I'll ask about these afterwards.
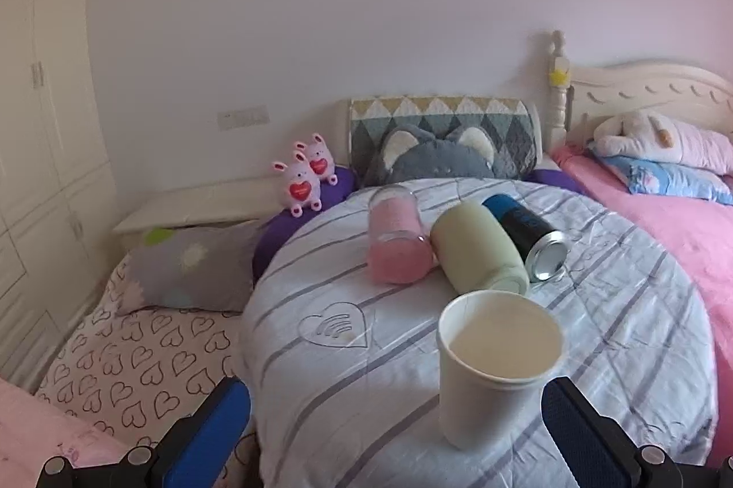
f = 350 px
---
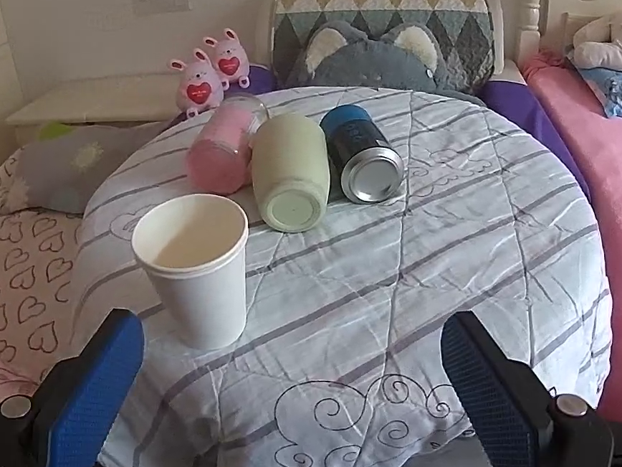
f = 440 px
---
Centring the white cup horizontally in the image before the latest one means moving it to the left.
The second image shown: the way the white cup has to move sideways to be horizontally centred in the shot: right.
